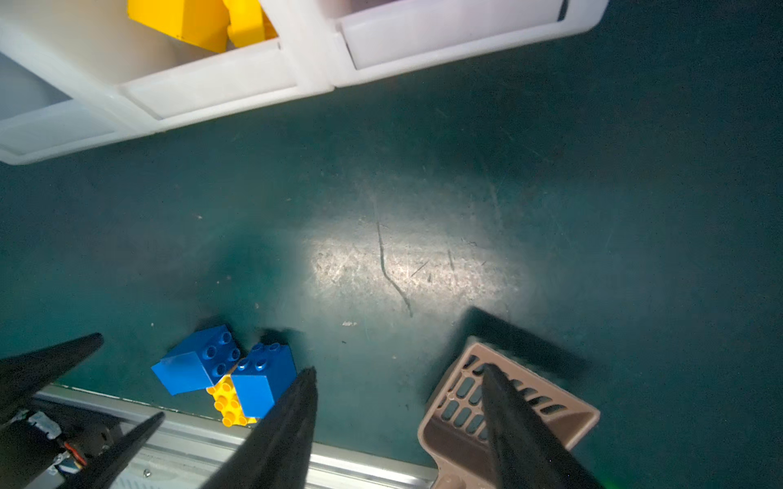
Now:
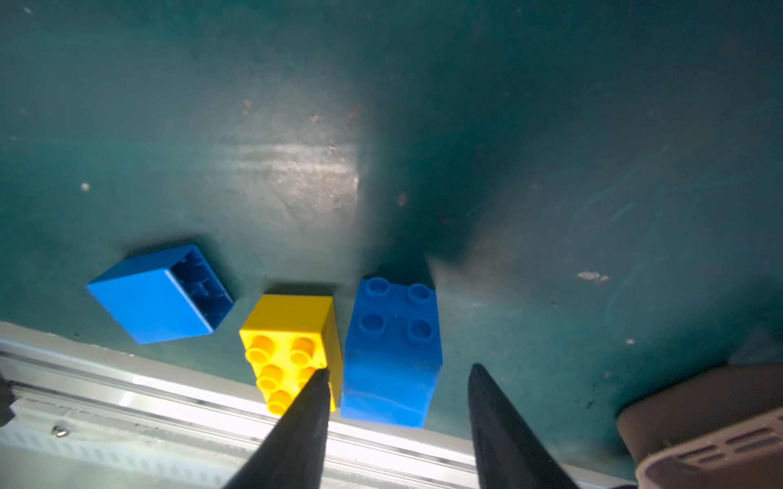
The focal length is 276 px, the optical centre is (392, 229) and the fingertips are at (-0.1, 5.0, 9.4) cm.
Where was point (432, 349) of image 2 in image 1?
[265, 372]
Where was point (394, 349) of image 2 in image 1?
[248, 373]
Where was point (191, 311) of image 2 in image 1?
[201, 368]
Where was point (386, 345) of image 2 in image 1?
[245, 372]
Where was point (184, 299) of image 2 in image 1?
[197, 361]
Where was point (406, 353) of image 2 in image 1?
[253, 374]
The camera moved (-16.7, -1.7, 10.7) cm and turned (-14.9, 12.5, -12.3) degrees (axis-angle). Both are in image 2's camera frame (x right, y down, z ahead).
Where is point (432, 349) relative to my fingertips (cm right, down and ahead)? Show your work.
Match in image 1: (265, 372)
Lens distortion: small
Without the rotation = (265, 372) rotated by (14.9, -12.5, 12.3) degrees = (176, 267)
Disparity in x = 176 - 432 = -256 px
Pixels from centre = 176 - 392 = -216 px
Depth = (focal length * move right - pixels from centre * move ahead) / disparity = (276 * (-16.7) - (-216) * 10.7) / (-256) = (-4609.2 - (-2311.2)) / (-256) = -2298 / (-256) = 9.0 cm
Right of the camera ~ 1.3 cm
Down from the camera ~ 3.7 cm
Offset = (right, down, depth) - fingertips = (1.3, 3.7, 9.0) - (-0.1, 5.0, 9.4) = (1.4, -1.3, -0.4) cm
Would the fingertips close on that exact spot? maybe
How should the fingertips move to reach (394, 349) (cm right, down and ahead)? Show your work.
Match in image 1: (248, 373)
Lens distortion: small
Without the rotation = (248, 373) rotated by (14.9, -12.5, 12.3) degrees = (155, 265)
Disparity in x = 155 - 394 = -239 px
Pixels from centre = 155 - 392 = -237 px
Depth = (focal length * move right - pixels from centre * move ahead) / disparity = (276 * (-16.7) - (-237) * 10.7) / (-239) = (-4609.2 - (-2535.9)) / (-239) = -2073.3 / (-239) = 8.7 cm
Right of the camera ~ 0.1 cm
Down from the camera ~ 3.5 cm
Offset = (right, down, depth) - fingertips = (0.1, 3.5, 8.7) - (-0.1, 5.0, 9.4) = (0.2, -1.5, -0.7) cm
Would the fingertips close on that exact spot? maybe
